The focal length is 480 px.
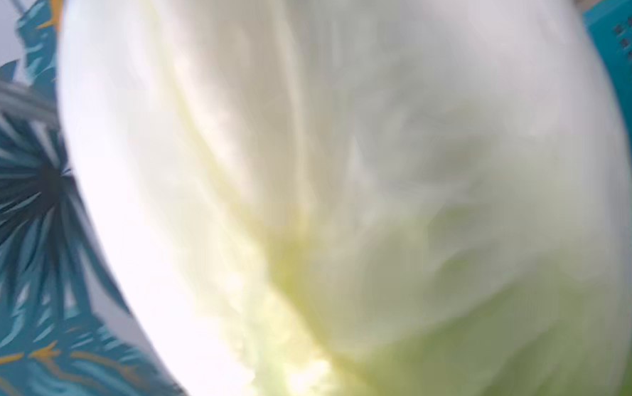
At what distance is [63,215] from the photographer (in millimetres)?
881

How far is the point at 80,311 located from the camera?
0.856 metres

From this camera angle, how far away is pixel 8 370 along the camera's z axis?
0.782 meters

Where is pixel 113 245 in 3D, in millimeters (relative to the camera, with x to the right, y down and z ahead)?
(-25, 6, 69)

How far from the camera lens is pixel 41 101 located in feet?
2.901

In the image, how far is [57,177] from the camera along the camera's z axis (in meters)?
0.892

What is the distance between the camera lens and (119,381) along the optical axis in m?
0.857

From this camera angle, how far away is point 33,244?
0.848m

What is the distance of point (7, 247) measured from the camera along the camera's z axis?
828mm

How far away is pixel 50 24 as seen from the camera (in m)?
0.733

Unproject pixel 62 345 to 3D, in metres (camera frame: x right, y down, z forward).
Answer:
(-0.374, 0.219, 0.829)

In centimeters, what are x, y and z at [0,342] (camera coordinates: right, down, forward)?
(-43.2, 20.1, 78.7)
